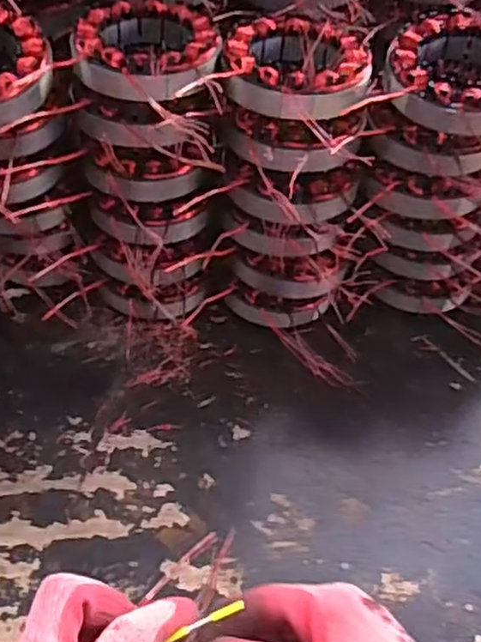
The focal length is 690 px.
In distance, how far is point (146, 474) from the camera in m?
0.428

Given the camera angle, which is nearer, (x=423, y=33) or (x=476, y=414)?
(x=423, y=33)

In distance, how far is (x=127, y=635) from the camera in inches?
10.97

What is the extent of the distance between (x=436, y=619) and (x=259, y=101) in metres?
0.306

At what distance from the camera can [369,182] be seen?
447 mm

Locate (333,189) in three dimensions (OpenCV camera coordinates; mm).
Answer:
(56, -80, 420)

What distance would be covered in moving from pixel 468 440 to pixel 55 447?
0.270 metres

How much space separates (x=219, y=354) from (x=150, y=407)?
0.209 feet

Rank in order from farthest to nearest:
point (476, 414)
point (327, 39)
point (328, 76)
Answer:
1. point (476, 414)
2. point (327, 39)
3. point (328, 76)

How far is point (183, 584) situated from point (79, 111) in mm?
281

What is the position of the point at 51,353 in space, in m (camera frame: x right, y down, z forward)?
(-0.132, 0.022, 0.477)

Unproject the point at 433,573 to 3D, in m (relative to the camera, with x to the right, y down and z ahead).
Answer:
(0.111, 0.145, 0.406)

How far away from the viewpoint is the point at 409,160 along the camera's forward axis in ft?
1.412

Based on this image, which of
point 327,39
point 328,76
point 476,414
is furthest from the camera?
point 476,414

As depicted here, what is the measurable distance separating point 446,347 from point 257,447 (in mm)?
164

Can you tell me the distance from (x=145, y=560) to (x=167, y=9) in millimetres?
333

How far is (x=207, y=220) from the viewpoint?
46.7 cm

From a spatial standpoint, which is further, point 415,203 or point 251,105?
point 415,203

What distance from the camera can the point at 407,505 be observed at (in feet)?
1.417

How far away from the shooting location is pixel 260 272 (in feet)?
1.540

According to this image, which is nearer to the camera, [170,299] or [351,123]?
[351,123]

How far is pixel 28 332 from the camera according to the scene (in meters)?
0.488

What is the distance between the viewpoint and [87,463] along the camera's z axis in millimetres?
429
